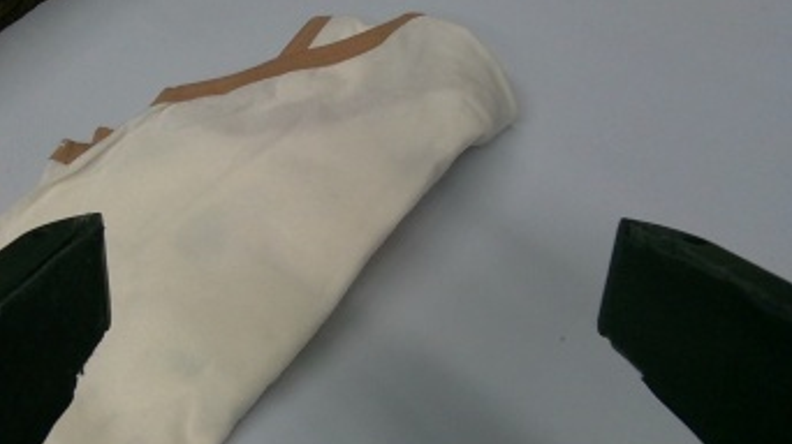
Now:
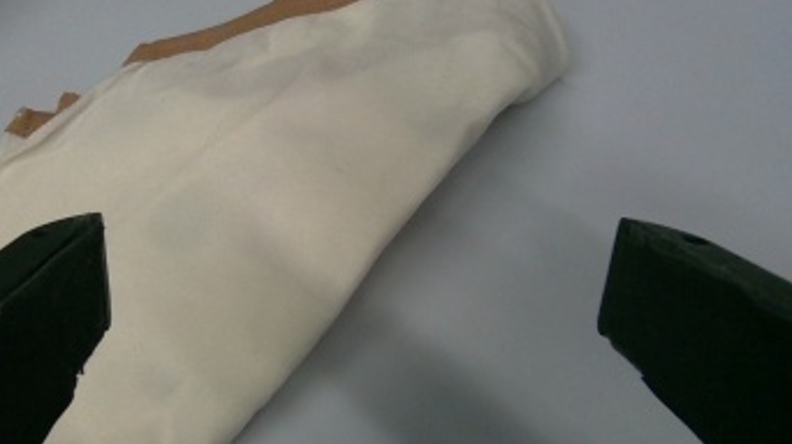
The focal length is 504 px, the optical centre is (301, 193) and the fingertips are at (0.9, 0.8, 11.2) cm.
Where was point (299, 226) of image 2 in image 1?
[301, 240]
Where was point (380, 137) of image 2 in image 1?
[367, 170]
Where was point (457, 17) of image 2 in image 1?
[428, 77]
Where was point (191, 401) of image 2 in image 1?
[214, 378]
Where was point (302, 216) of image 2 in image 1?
[304, 231]
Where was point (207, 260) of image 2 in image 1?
[225, 266]
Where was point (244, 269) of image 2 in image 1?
[256, 273]
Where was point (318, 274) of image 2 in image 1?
[318, 277]
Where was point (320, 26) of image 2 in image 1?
[318, 79]
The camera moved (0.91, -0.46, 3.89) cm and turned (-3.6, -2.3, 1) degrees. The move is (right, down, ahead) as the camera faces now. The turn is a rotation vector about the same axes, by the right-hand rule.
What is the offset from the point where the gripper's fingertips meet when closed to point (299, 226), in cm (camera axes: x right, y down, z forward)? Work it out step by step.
In image 1: (301, 240)
Lens distortion: small
Corrected for the turn = (301, 240) rotated by (3.6, 2.3, -1) degrees = (322, 208)
Parallax in x = 322 − 299 = 23 px
Pixels from centre = 322 − 301 = 21 px
Depth = (focal length × move right − pixels from centre × move ahead) / parallax = (504 × 0.91 − 21 × 3.89) / 23 = (458.64 − 81.69) / 23 = 376.95 / 23 = 16.4 cm
Right of the camera = (x − centre x) × depth / focal length = (299 − 301) × 16.4 / 504 = -0.1 cm
Down from the camera = (y − centre y) × depth / focal length = (226 − 193) × 16.4 / 504 = 1.1 cm
From the fingertips = (right, down, depth) − fingertips = (-0.1, 1.1, 16.4) − (0.9, 0.8, 11.2) = (-1.0, 0.3, 5.2) cm
Between the fingers? no
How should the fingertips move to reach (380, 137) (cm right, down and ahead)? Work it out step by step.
In image 1: (367, 170)
Lens distortion: small
Corrected for the turn = (367, 170) rotated by (3.6, 2.3, -1) degrees = (387, 137)
Parallax in x = 387 − 380 = 7 px, too small to triangulate
Estimated depth ≈ 15.8 cm
Right of the camera = (x − centre x) × depth / focal length = (380 − 301) × 15.8 / 504 = 2.5 cm
Down from the camera = (y − centre y) × depth / focal length = (137 − 193) × 15.8 / 504 = -1.8 cm
From the fingertips = (right, down, depth) − fingertips = (2.5, -1.8, 15.8) − (0.9, 0.8, 11.2) = (1.6, -2.6, 4.6) cm
Between the fingers? no
